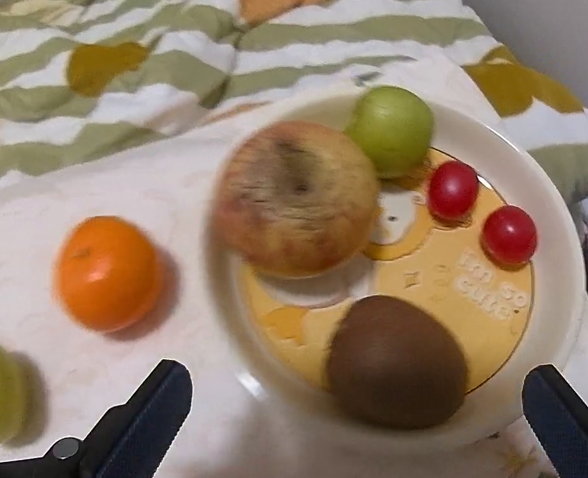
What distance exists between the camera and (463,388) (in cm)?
14.5

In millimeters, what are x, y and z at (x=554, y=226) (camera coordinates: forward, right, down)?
(186, 144, -8)

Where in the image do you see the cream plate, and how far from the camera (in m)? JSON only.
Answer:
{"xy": [557, 218], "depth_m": 0.185}

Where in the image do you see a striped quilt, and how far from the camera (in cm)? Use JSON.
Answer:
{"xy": [156, 27], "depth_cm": 62.0}

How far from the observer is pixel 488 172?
22.1 centimetres

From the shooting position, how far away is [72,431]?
0.167m

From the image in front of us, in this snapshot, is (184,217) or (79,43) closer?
(184,217)

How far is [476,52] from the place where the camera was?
22.16 inches

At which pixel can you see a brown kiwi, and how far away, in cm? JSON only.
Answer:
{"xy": [397, 364], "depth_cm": 14.0}

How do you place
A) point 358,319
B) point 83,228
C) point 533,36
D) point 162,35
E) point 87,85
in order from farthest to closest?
point 533,36 > point 162,35 > point 87,85 > point 83,228 > point 358,319

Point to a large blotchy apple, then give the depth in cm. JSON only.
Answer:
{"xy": [297, 199], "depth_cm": 15.5}

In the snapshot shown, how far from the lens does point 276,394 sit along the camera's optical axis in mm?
147

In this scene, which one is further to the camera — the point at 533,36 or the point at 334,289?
the point at 533,36

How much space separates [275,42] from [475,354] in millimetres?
604

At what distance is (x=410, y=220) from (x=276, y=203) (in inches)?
3.73

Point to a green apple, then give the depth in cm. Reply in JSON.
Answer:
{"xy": [394, 129], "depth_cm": 19.1}

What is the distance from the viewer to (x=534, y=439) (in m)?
0.158

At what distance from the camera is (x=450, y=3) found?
642 mm

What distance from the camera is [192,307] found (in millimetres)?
199

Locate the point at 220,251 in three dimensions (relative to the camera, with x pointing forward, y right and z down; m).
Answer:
(0.189, -0.036, 0.006)

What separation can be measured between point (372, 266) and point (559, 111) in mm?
378

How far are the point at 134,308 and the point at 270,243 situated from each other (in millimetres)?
76
